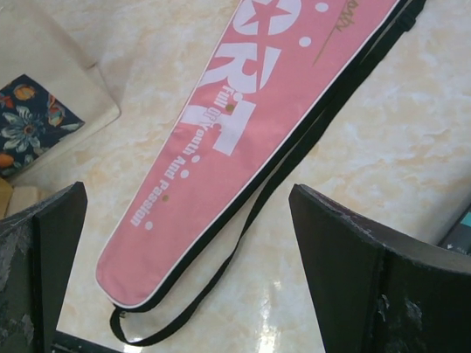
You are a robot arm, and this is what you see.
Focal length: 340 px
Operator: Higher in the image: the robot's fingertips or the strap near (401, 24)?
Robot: the strap near (401, 24)
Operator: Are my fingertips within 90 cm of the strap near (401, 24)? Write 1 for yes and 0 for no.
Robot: 1
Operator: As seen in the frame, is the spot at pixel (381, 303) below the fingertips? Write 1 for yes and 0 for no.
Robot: 1
